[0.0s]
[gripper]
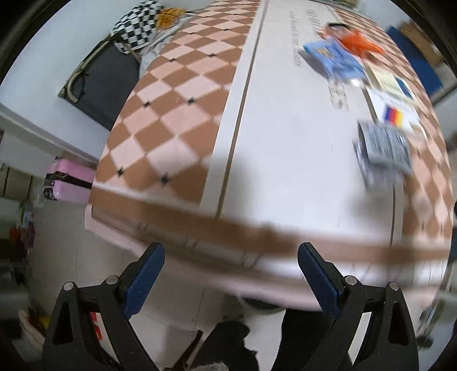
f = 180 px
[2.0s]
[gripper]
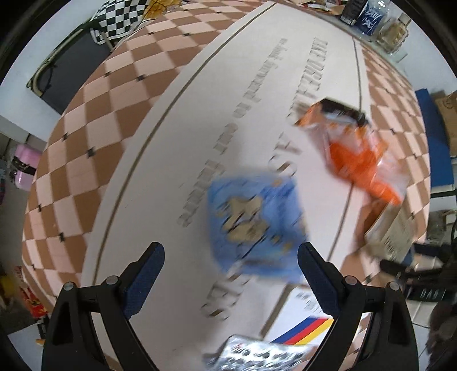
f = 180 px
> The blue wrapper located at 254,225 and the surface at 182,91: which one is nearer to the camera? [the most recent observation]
the blue wrapper located at 254,225
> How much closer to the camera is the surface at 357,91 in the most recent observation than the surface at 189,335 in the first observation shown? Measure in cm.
54.3 cm
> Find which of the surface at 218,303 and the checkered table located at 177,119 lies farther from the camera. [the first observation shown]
the surface at 218,303
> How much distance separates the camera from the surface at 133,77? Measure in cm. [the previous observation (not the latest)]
~69.4 cm
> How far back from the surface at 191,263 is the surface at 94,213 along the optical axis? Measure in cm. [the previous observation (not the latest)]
~3.6 cm
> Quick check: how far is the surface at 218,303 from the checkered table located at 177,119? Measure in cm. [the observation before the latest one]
~87.7 cm
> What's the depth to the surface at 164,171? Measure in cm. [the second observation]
~16.3 cm
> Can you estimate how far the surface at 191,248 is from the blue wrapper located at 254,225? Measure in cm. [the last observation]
~6.2 cm
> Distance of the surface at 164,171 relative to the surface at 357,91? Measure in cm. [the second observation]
~32.6 cm
